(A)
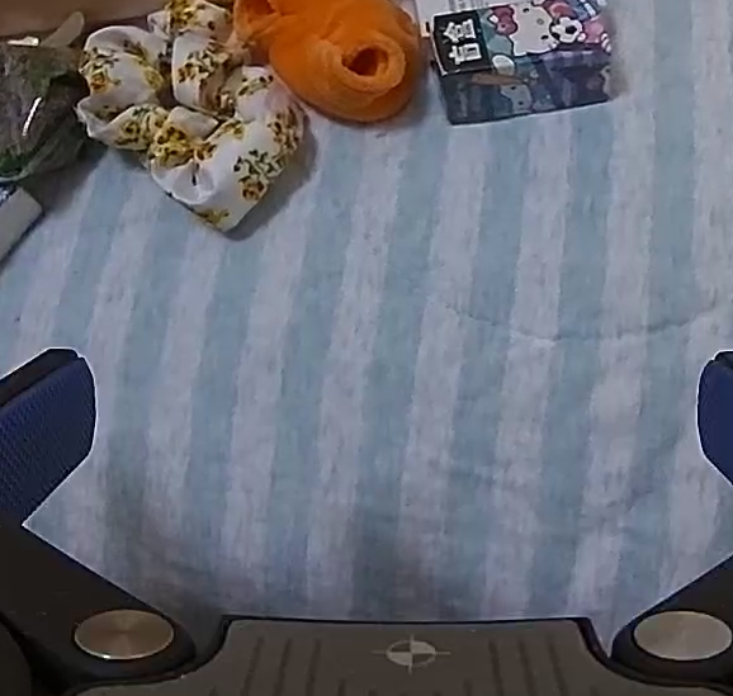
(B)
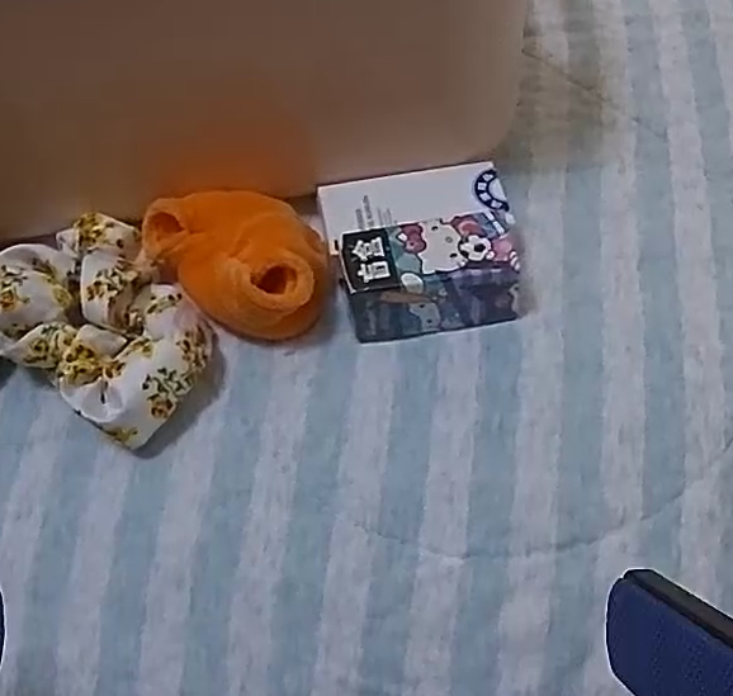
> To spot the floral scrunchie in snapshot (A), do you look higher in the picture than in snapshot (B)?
Yes
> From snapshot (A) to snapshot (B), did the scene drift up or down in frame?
Down
